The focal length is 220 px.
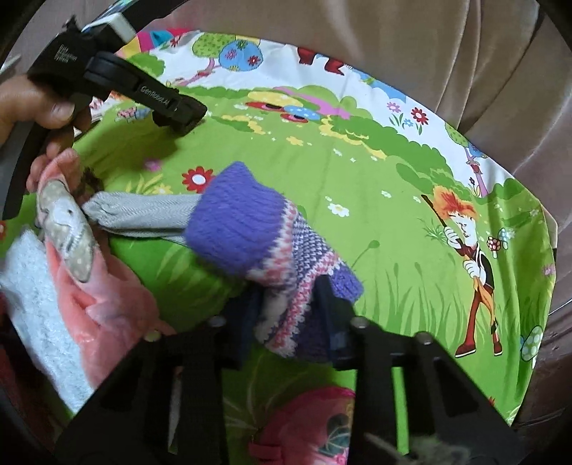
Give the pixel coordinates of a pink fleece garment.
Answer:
[103, 304]

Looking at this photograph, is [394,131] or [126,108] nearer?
[126,108]

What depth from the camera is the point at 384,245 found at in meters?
0.19

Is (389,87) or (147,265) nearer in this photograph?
(147,265)

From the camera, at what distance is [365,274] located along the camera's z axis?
6.50 inches

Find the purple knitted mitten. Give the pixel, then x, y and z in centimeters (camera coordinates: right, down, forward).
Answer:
(266, 246), at (-1.0, 1.0, 9.6)

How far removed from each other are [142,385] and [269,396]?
0.09 m

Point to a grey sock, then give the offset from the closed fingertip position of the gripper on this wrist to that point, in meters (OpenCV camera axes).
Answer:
(143, 214), offset (-0.091, -0.042, -0.014)

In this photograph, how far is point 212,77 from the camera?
1.098 ft

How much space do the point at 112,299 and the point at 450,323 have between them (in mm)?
255

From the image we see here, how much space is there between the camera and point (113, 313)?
6.7 cm

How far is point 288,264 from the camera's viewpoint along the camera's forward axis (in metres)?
0.10

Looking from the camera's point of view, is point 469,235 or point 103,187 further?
point 469,235

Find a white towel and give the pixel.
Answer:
(36,308)

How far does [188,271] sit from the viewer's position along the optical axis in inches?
5.34

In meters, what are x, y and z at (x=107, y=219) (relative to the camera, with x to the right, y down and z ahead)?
(-0.115, -0.002, 0.105)

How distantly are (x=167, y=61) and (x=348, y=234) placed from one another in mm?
495

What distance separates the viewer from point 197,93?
28.4 cm

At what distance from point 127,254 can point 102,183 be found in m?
0.09

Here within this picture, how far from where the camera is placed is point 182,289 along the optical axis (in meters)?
0.13

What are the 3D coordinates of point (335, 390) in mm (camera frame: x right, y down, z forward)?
(26, 93, 95)
